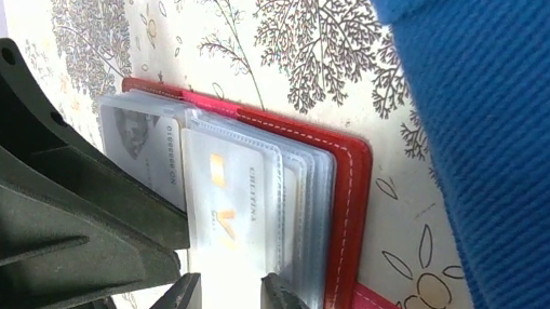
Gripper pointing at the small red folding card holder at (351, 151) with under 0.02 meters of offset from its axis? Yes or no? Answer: No
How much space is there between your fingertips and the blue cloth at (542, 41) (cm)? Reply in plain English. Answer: The blue cloth at (542, 41) lies roughly 11 centimeters from the fingertips.
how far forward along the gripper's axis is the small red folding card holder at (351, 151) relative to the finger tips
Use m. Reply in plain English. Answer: Projected onto the approach axis, the distance from the fingertips to the small red folding card holder at (351, 151) comes to 0.01 meters.
